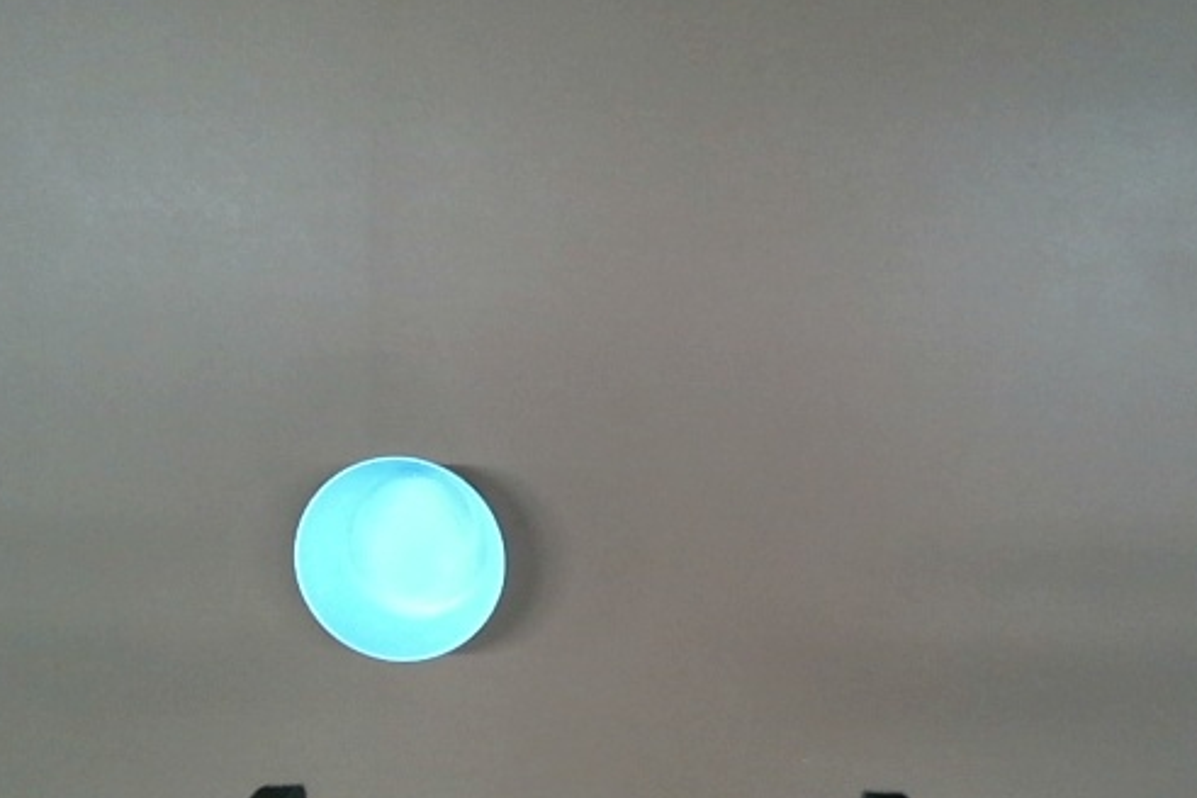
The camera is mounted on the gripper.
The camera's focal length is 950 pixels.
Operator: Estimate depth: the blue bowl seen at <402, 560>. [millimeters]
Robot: 576 millimeters
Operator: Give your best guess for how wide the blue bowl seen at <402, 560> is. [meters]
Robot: 0.120 meters
